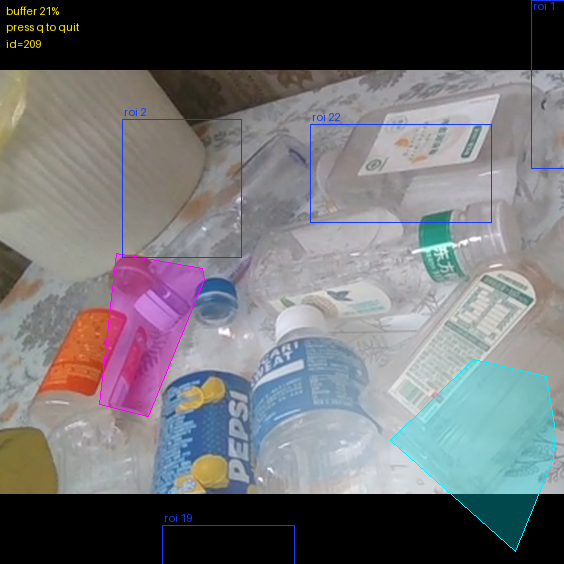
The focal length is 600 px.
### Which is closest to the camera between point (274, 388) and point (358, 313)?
point (274, 388)

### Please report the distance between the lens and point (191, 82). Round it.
29 inches

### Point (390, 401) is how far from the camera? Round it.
10 inches

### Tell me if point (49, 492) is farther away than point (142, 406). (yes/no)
no

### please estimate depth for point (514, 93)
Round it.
14 inches

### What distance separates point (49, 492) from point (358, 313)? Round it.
11 inches

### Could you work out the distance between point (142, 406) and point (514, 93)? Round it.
13 inches

